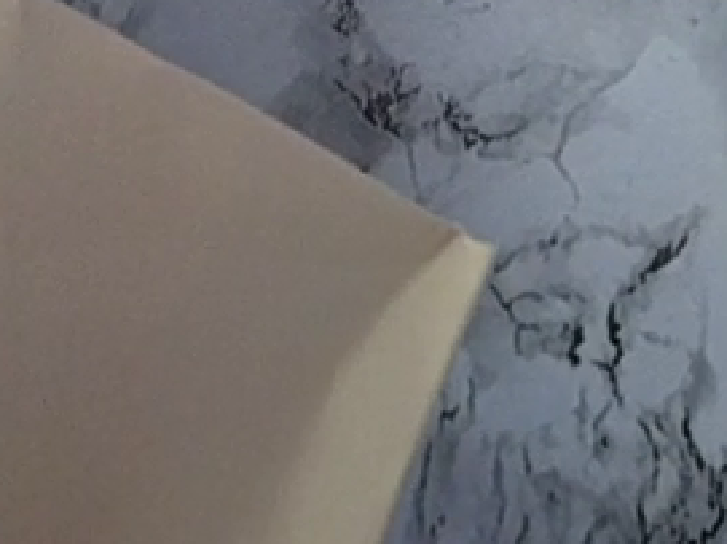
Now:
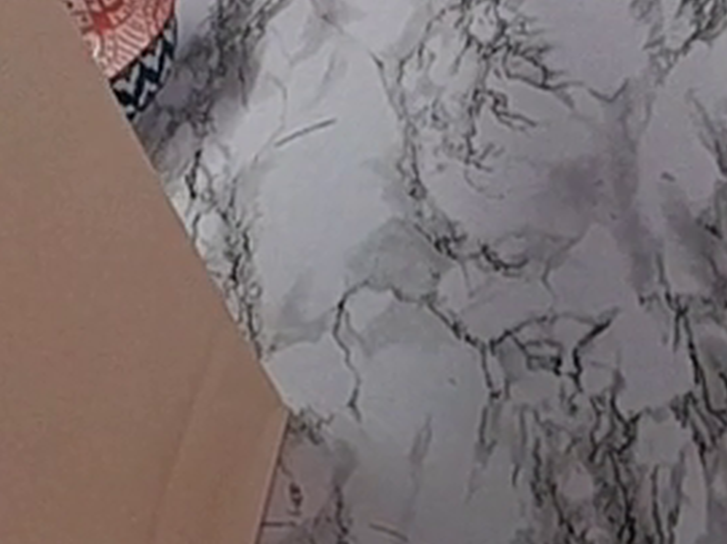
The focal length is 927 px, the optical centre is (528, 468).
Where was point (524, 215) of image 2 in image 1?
[525, 36]
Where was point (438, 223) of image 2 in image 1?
[374, 72]
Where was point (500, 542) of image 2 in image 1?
out of view
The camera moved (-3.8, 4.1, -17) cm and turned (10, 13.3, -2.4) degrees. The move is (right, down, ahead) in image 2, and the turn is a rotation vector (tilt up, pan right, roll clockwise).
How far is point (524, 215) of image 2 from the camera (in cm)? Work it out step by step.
Same point in image 1: (525, 36)
Lens distortion: too large to triangulate
Estimated depth ≈ 35.1 cm
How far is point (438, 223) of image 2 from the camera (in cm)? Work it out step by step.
Same point in image 1: (374, 72)
Lens distortion: too large to triangulate
Estimated depth ≈ 35.2 cm
